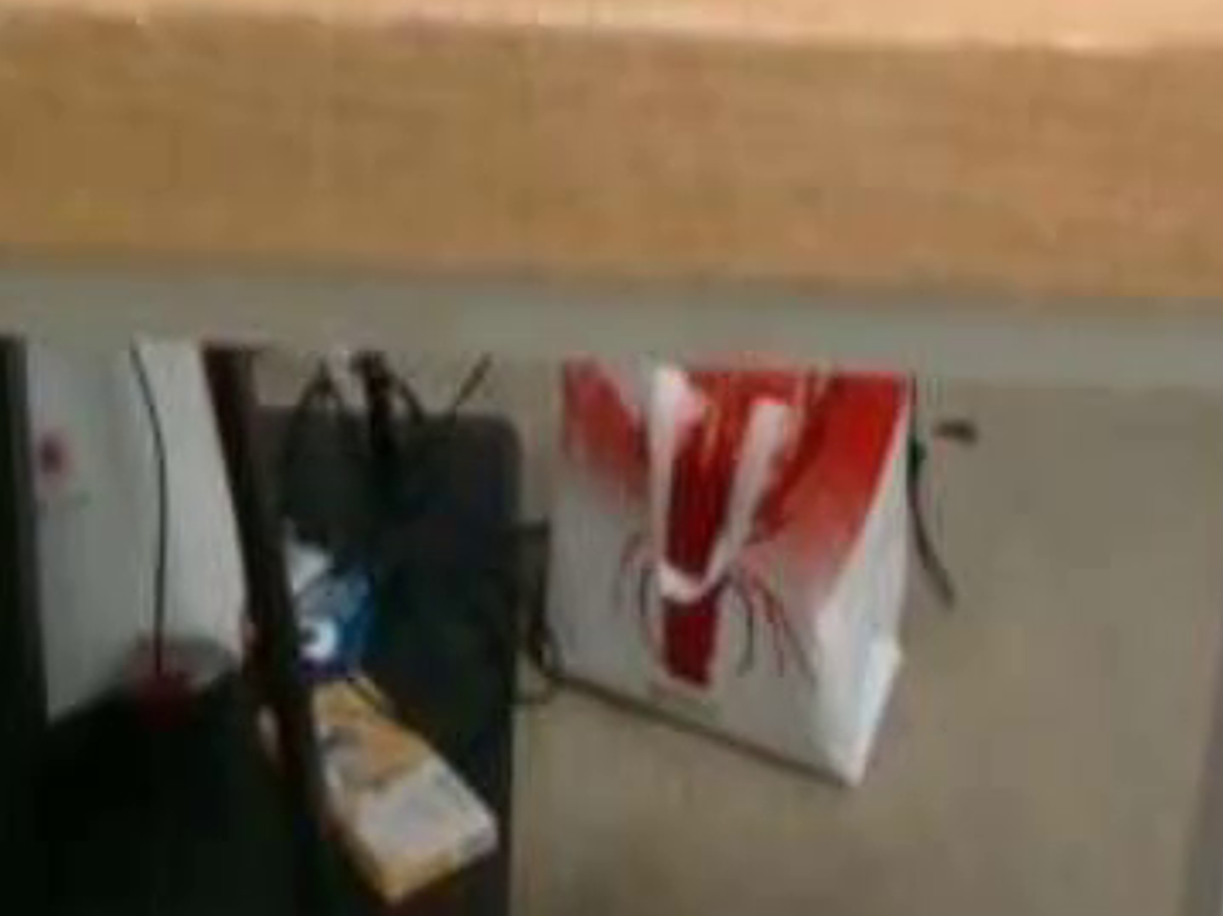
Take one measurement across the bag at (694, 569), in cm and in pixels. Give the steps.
Physical span ≈ 29.9 cm
Opposite edges: (550, 562), (904, 580)
Span in pixels = sqrt((904 - 550)^2 + (580 - 562)^2) = 354 px
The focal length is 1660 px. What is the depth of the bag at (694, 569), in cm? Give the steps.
Depth = focal length * physical span / span in pixels = 1660 * 29.9 / 354 = 140.2 cm
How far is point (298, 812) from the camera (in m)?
1.115
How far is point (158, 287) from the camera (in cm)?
16.0
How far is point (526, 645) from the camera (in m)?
1.478
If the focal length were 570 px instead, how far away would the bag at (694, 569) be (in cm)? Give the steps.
Depth = focal length * physical span / span in pixels = 570 * 29.9 / 354 = 48.1 cm
